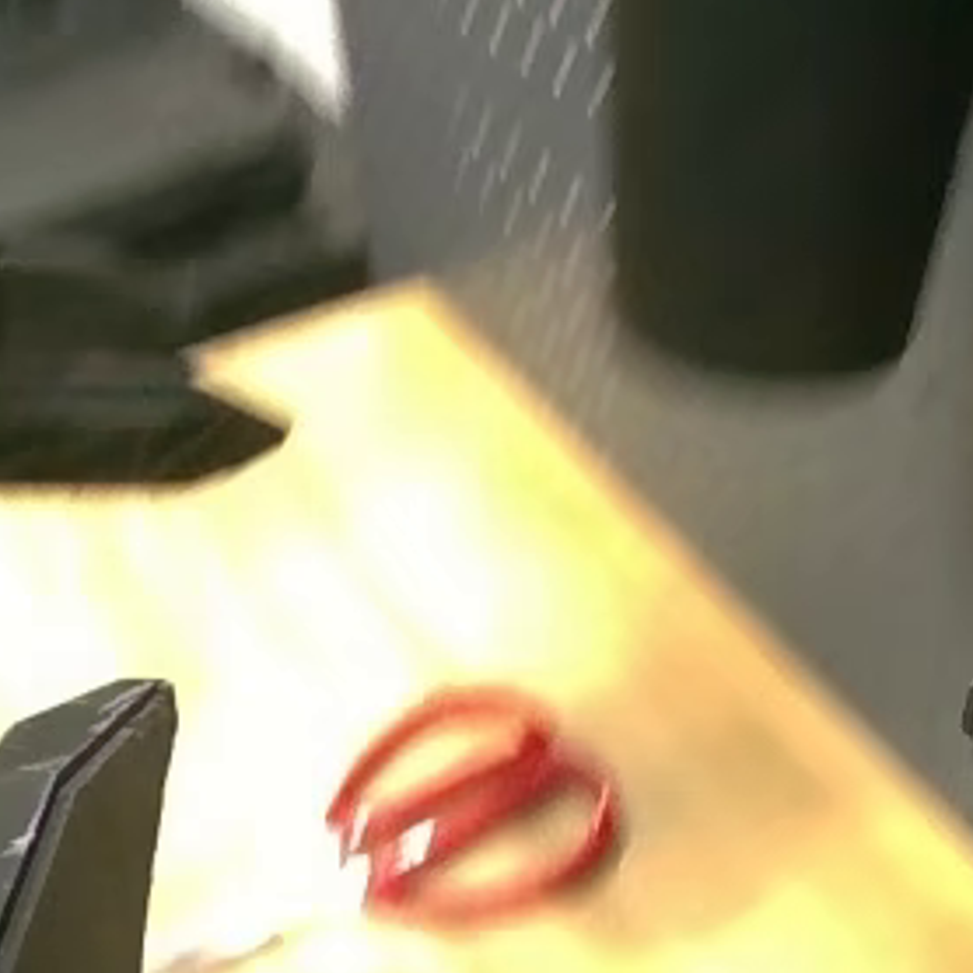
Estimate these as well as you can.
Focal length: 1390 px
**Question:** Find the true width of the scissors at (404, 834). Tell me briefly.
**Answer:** 8.2 cm wide.

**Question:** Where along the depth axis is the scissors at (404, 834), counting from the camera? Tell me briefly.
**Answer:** About 44.8 cm from the camera.

